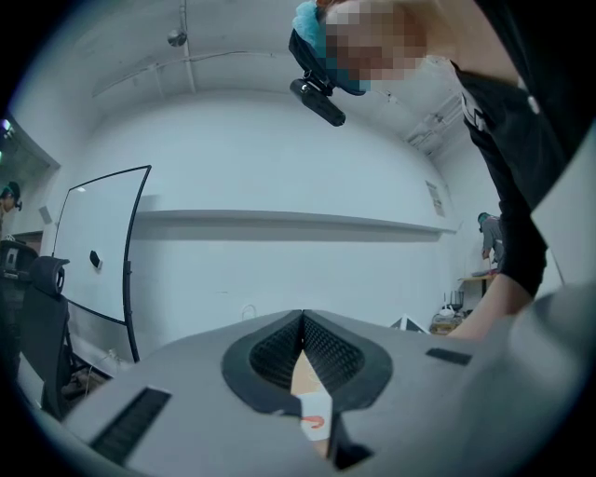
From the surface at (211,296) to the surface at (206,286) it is 7.6 cm.
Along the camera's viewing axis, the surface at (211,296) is 79.1 cm out.
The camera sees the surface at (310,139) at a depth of 108.7 cm.
